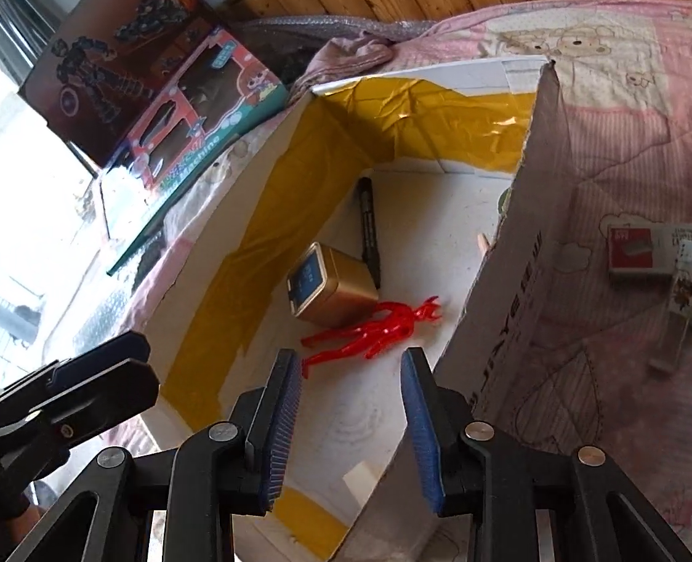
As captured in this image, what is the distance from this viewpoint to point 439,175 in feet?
1.13

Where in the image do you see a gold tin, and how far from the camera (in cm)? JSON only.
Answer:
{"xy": [329, 289], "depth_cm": 27.5}

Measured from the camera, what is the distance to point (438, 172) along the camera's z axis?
0.34 metres

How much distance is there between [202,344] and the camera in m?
0.31

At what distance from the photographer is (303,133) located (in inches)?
13.12

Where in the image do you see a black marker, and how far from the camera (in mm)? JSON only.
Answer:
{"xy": [369, 236], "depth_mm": 343}

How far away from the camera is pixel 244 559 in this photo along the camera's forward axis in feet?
0.40

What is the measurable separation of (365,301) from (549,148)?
17.4 centimetres

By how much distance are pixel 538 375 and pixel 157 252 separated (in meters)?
0.60

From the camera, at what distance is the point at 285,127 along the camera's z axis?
0.32 metres

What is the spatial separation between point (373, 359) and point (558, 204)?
175 mm

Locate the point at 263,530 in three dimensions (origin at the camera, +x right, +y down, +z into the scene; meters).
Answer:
(-0.041, 0.123, 0.155)

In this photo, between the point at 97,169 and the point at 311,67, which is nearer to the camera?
the point at 311,67

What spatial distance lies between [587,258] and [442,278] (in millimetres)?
113

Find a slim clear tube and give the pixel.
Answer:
(679, 310)

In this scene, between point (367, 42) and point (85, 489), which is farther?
point (367, 42)

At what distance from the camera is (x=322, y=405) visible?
0.29m

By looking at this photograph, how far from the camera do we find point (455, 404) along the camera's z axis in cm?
9.0

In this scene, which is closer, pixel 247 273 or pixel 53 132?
pixel 247 273

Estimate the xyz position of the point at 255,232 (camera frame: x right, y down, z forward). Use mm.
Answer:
(-80, -42, 324)
